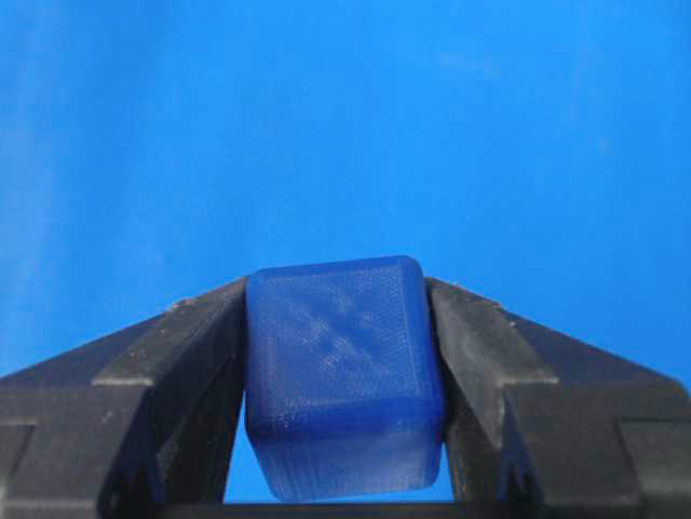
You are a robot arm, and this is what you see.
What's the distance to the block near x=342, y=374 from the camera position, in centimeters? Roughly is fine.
roughly 13 centimeters
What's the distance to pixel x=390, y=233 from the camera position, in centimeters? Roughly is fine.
roughly 29 centimeters
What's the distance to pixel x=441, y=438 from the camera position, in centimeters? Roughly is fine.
roughly 13 centimeters
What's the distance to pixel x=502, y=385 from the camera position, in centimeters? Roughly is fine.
roughly 10 centimeters
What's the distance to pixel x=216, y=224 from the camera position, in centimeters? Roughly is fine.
roughly 28 centimeters
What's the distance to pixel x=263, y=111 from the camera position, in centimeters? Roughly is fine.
roughly 30 centimeters
